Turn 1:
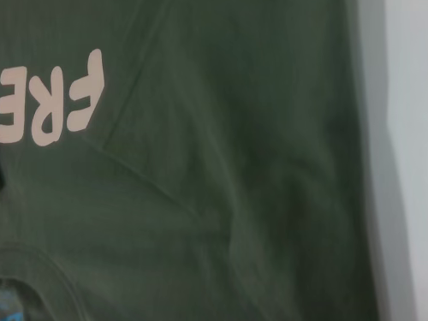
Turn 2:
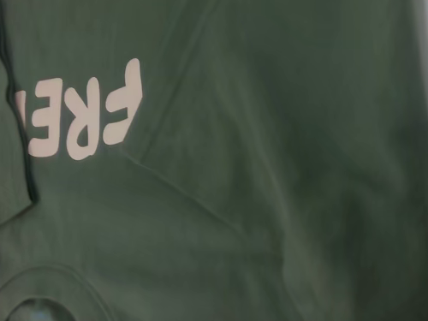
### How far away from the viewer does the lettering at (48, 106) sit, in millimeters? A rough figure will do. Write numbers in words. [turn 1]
Three hundred thirty-five millimetres

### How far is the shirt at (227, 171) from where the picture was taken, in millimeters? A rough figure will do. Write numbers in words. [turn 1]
Two hundred forty-five millimetres

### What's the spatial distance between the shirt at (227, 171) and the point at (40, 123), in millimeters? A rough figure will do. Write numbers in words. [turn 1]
One hundred fifty-three millimetres

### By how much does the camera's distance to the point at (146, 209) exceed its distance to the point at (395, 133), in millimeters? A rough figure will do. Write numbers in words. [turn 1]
Seventy-three millimetres

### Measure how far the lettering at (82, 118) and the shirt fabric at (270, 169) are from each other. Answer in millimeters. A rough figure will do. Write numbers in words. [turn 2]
One hundred forty-six millimetres

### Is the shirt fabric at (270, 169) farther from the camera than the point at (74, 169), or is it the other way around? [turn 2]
The point at (74, 169)

